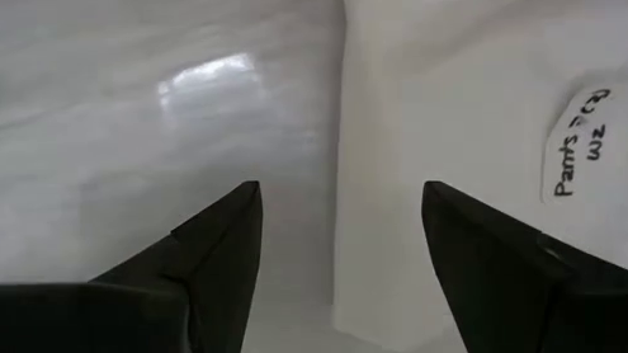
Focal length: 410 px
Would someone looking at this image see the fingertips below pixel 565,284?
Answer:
No.
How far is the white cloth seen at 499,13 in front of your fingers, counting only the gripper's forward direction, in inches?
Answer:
3.6 in along the approach axis.
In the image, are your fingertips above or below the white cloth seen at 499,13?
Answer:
The fingertips appear below the white cloth seen at 499,13 in the image.
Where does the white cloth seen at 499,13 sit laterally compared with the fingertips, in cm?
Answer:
7.6 cm to the right.
